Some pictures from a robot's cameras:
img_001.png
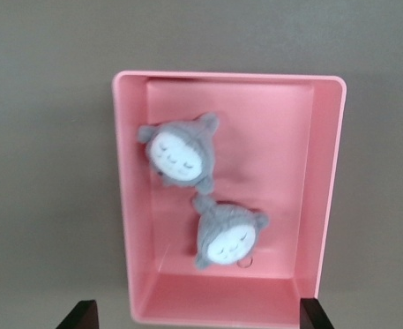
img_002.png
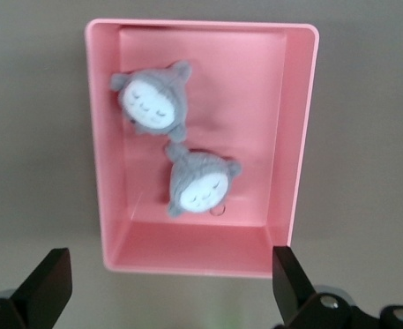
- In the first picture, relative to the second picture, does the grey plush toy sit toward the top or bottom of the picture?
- bottom
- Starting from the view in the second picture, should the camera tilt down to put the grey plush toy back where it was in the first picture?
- no
